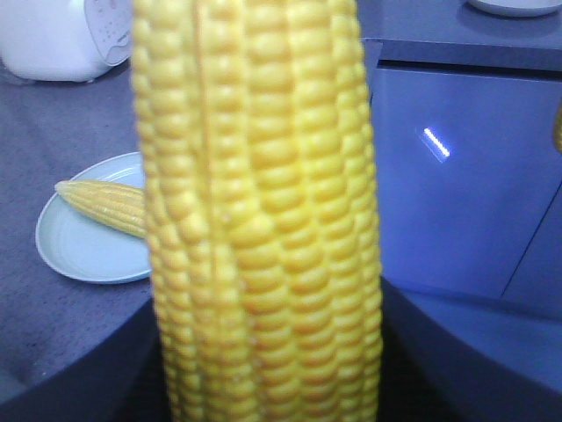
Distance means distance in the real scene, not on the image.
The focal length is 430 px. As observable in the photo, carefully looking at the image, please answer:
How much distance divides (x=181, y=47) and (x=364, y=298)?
58 millimetres

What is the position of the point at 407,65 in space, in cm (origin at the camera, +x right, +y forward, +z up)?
(25.7, 82.8, 24.2)

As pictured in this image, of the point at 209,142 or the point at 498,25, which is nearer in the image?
the point at 209,142

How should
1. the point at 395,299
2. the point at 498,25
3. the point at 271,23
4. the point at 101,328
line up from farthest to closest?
the point at 498,25, the point at 101,328, the point at 395,299, the point at 271,23

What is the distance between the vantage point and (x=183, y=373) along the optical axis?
0.286ft

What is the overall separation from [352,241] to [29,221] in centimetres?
51.6

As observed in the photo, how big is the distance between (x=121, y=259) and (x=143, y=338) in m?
0.408

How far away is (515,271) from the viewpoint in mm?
1180

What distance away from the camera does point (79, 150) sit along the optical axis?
59.9 centimetres

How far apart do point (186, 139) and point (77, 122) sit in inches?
25.49

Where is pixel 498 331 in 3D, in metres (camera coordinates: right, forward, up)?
(0.658, 1.273, -0.400)

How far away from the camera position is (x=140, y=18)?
0.243 feet

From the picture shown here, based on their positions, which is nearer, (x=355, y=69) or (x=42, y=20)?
(x=355, y=69)

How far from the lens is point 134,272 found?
453 mm

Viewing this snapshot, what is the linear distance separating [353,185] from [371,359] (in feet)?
0.120

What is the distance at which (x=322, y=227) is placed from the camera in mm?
80

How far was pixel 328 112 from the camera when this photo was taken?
0.253ft

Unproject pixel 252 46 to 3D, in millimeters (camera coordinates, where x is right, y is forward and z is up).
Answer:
(-3, 70, 24)

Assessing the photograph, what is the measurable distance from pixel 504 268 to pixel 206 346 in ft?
4.212

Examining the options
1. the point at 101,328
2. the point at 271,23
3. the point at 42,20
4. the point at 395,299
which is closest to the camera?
the point at 271,23

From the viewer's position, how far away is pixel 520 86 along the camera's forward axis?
804mm

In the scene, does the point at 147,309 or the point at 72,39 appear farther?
the point at 72,39

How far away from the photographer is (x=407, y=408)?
0.266ft
